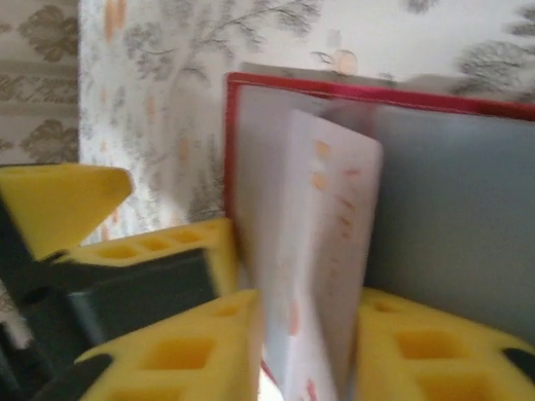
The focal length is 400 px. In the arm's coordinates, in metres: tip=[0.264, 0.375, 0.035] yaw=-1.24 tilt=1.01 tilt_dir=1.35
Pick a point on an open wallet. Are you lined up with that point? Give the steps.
Open wallet: at (484, 217)
Spot straight below the gripper: (327, 301)
Gap right in the picture ≈ 0.033 m
Gap up in the picture ≈ 0.022 m
Picture right, in the arm's axes = (cos(yaw), sin(yaw)) = (cos(-1.24), sin(-1.24)) = (0.325, -0.946)
Picture up, in the arm's axes = (-sin(yaw), cos(yaw)) = (0.946, 0.325)
Move = gap right · picture right + gap up · picture up = 0.033 · (0.325, -0.946) + 0.022 · (0.946, 0.325) = (0.032, -0.024) m
Target = tip + move = (0.264, 0.375) + (0.032, -0.024) = (0.296, 0.351) m
Length of the move = √(0.032² + (-0.024)²) = 0.040 m
Lined up (within 0.02 m)? 0.040 ≥ 0.02, so no
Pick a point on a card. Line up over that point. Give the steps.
Card: at (324, 217)
Spot straight below the gripper: (327, 301)
Gap right in the picture ≈ -0.004 m
Gap up in the picture ≈ 0.020 m
Picture right, in the arm's axes = (cos(yaw), sin(yaw)) = (cos(-1.24), sin(-1.24)) = (0.325, -0.946)
Picture up, in the arm's axes = (-sin(yaw), cos(yaw)) = (0.946, 0.325)
Move = gap right · picture right + gap up · picture up = -0.004 · (0.325, -0.946) + 0.020 · (0.946, 0.325) = (0.018, 0.010) m
Target = tip + move = (0.264, 0.375) + (0.018, 0.010) = (0.282, 0.385) m
Length of the move = √(0.018² + 0.010²) = 0.021 m
Already lined up (within 0.02 m)? 0.021 ≥ 0.02, so no
